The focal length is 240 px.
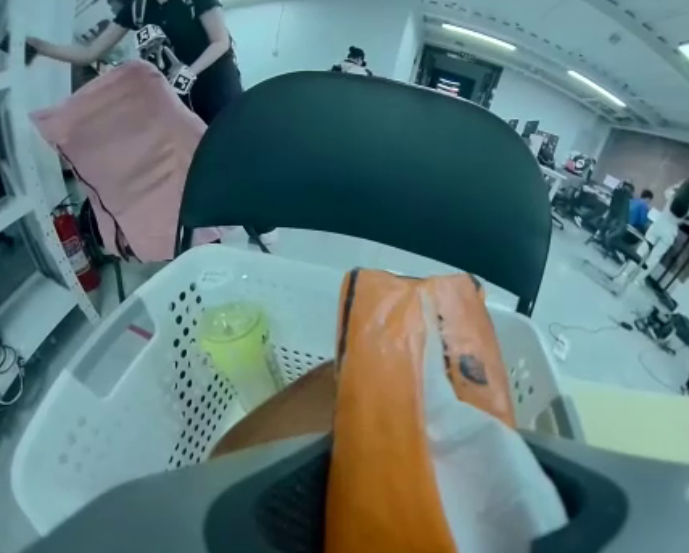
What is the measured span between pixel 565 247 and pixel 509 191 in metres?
3.102

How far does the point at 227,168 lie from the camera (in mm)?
278

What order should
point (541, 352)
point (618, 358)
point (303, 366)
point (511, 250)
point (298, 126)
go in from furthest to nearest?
point (618, 358) > point (303, 366) > point (298, 126) > point (511, 250) > point (541, 352)

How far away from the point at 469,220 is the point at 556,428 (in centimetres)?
21.5

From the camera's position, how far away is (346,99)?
24.7 cm

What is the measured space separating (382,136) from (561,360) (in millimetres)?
1272

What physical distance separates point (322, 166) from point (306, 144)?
0.032 m

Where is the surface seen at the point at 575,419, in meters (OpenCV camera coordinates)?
(0.154, 0.098, 0.098)

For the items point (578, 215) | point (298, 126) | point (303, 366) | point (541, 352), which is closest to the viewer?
point (541, 352)

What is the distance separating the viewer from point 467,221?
9.32 inches

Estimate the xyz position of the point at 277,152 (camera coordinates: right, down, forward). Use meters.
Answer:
(-0.078, -0.136, 0.269)

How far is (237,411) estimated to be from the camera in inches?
12.08

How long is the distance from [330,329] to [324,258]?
1179 mm

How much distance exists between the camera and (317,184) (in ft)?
0.884

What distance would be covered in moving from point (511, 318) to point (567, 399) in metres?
0.089

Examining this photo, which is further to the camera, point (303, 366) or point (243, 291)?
point (303, 366)

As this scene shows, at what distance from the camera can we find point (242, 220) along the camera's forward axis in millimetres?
290

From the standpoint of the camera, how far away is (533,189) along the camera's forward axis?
0.209m

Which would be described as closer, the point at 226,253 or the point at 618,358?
the point at 226,253

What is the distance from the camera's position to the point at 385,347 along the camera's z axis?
86 mm

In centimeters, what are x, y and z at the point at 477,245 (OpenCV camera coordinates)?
(14.1, -3.7, 23.8)

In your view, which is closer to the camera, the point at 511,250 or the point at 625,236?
the point at 511,250

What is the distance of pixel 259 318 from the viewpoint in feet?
0.729
